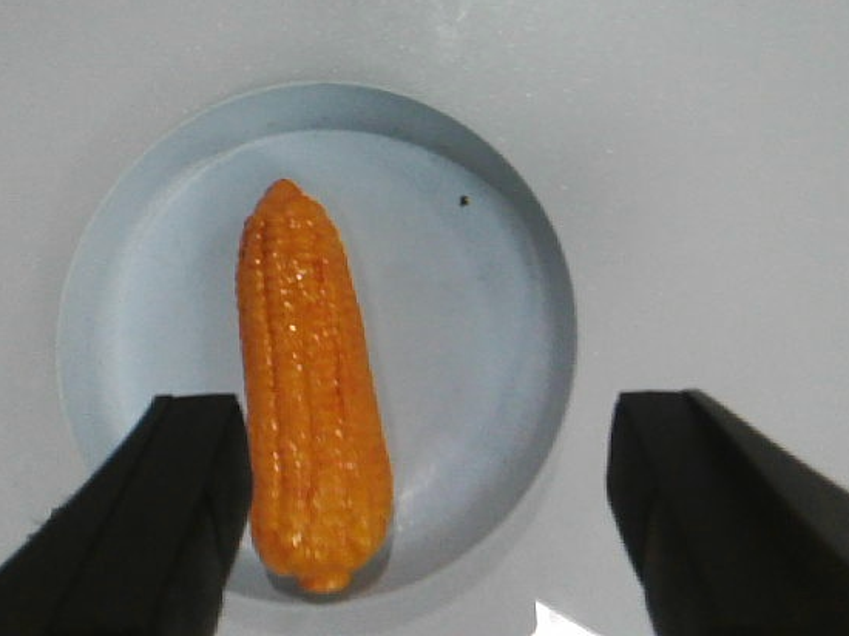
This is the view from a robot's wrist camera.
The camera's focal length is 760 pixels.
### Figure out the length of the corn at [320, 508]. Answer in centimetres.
13.0 centimetres.

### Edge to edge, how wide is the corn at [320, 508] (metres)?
0.041 metres.

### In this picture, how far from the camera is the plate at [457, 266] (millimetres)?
284 millimetres.

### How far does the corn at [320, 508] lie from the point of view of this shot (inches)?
9.3 inches.

